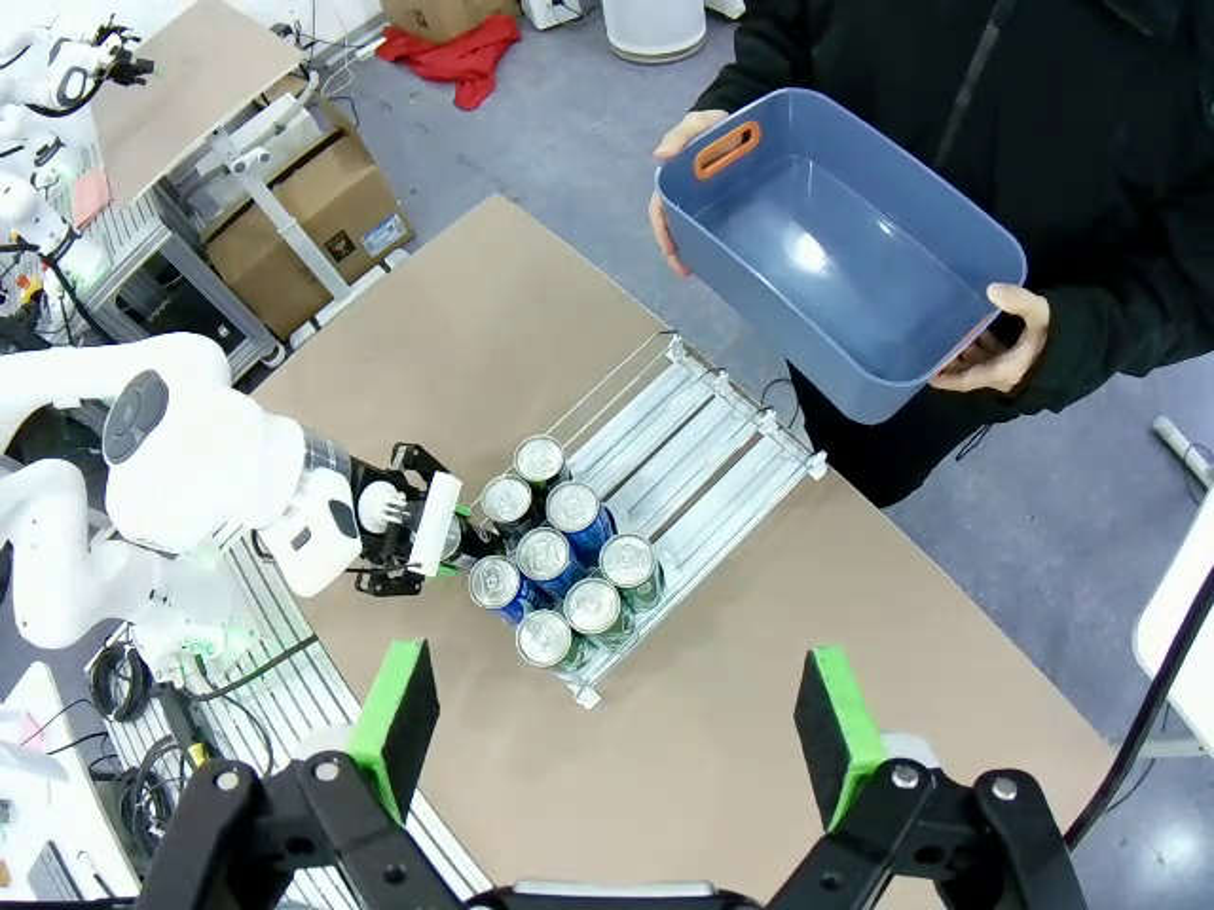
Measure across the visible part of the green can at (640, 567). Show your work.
True span: about 4.5 cm
Edges: (615, 586), (655, 556)
Span in pixels = sqrt((655 - 615)^2 + (586 - 556)^2) = 50 px
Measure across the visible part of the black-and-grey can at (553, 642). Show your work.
True span: about 5.0 cm
Edges: (531, 665), (570, 626)
Span in pixels = sqrt((570 - 531)^2 + (665 - 626)^2) = 55 px
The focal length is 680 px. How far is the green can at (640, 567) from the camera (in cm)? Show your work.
Depth = focal length * true span / span in pixels = 680 * 4.5 / 50 = 61.2 cm
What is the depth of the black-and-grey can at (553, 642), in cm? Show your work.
Depth = focal length * true span / span in pixels = 680 * 5.0 / 55 = 61.8 cm
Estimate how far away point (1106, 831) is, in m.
1.184
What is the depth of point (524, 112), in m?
2.323
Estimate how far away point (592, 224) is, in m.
2.058
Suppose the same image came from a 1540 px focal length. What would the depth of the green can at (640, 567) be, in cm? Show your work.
Depth = focal length * true span / span in pixels = 1540 * 4.5 / 50 = 138.6 cm
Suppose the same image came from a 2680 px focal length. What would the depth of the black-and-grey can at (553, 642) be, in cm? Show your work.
Depth = focal length * true span / span in pixels = 2680 * 5.0 / 55 = 243.6 cm
